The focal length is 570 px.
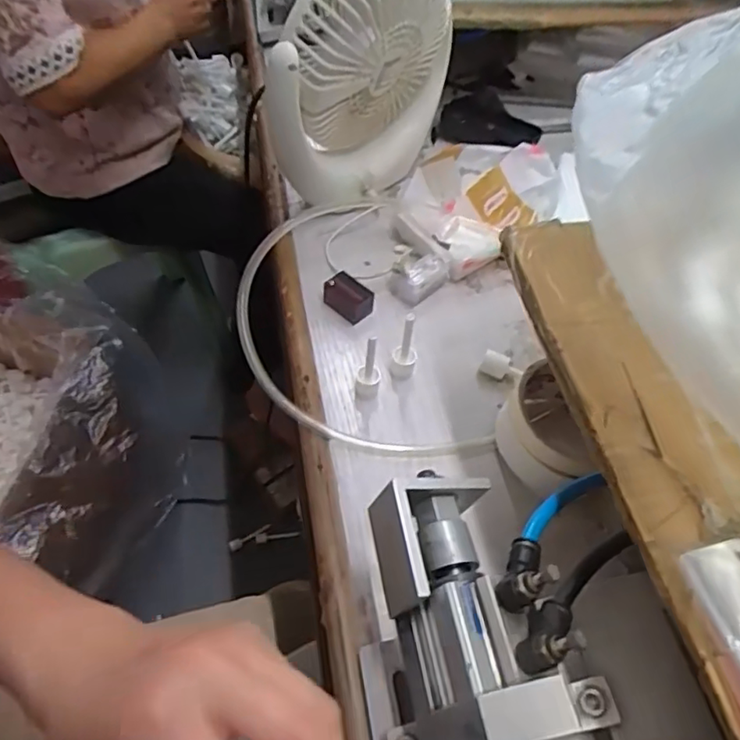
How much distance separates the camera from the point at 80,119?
2.508 feet

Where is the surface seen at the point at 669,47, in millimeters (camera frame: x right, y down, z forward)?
(147, -159, 282)

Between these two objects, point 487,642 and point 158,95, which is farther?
point 158,95

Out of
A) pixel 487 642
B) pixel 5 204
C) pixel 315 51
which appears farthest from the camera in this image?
pixel 5 204

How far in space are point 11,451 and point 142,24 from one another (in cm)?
63.4

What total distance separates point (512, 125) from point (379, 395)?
40.7 cm

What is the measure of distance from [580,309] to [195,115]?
786 mm

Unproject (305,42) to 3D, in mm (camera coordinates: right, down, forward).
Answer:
(-48, -246, 430)

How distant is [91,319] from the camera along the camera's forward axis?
761 millimetres

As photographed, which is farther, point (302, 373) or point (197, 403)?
point (197, 403)

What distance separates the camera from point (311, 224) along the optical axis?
532mm

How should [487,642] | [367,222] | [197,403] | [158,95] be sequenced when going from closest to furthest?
[487,642], [367,222], [158,95], [197,403]

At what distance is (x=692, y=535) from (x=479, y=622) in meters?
0.10

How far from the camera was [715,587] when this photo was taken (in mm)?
210

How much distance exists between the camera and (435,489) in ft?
1.00

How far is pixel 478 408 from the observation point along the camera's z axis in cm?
44.0

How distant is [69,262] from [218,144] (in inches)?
12.30

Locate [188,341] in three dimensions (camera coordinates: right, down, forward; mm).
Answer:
(-455, -71, 1434)

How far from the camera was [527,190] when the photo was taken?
53.1 centimetres

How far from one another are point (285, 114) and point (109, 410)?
1.446ft

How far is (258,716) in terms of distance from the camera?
0.18 m

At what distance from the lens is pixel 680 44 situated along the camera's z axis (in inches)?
10.97

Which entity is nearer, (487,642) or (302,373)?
(487,642)
